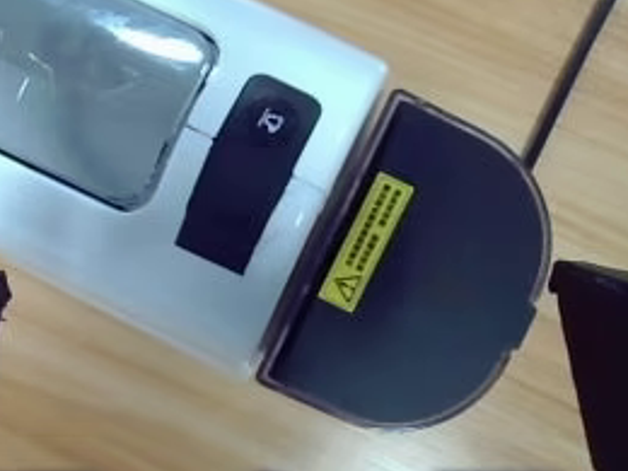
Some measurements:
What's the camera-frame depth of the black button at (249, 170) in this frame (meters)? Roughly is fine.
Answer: The black button at (249, 170) has a depth from the camera of 0.18 m.
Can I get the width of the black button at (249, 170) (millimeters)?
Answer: The real-world width of the black button at (249, 170) is close to 20 mm.
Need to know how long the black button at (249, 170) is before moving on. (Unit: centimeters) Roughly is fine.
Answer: Along its longest axis, the black button at (249, 170) measures 5 cm.
